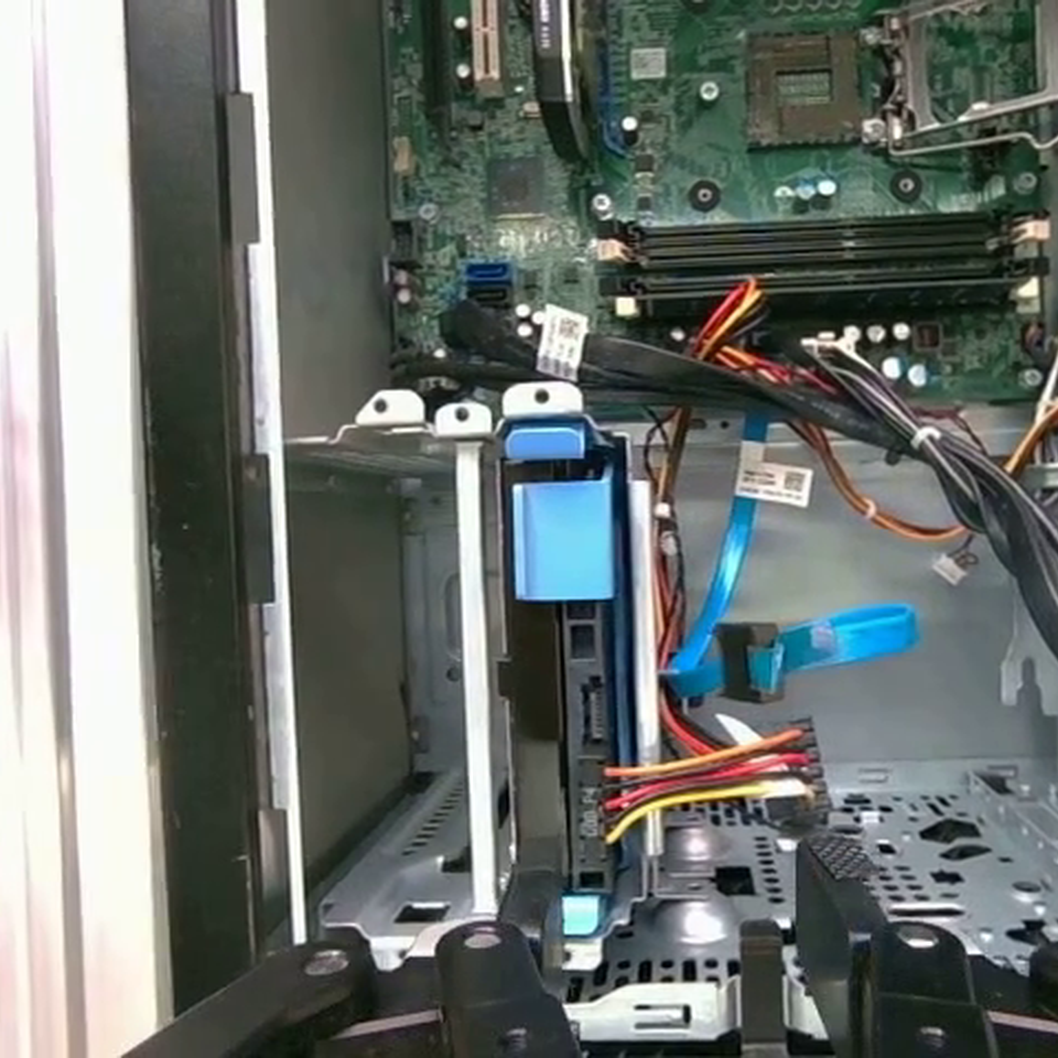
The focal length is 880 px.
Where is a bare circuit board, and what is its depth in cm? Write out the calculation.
Position in the image: (708, 155)
Opposite edges: (393, 200), (1041, 200)
Size in pixels = 1041 - 393 = 648 px
Physical size ~ 24.3 cm
Depth = focal length * physical size / size in pixels = 880 * 24.3 / 648 = 33.0 cm
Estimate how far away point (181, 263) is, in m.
0.180
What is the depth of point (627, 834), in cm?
20.7
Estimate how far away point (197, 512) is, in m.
0.180
